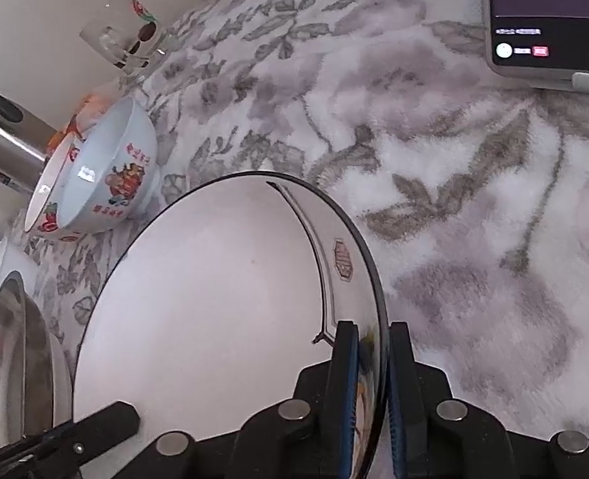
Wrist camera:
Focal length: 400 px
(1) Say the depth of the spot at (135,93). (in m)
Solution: Around 0.445m
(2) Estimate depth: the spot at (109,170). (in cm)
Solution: Around 23.6cm
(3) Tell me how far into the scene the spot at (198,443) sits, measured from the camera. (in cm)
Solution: Around 7.5cm
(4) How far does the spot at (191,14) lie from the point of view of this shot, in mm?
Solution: Around 475mm
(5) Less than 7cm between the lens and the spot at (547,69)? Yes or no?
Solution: No
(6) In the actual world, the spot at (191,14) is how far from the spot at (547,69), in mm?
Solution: Around 499mm
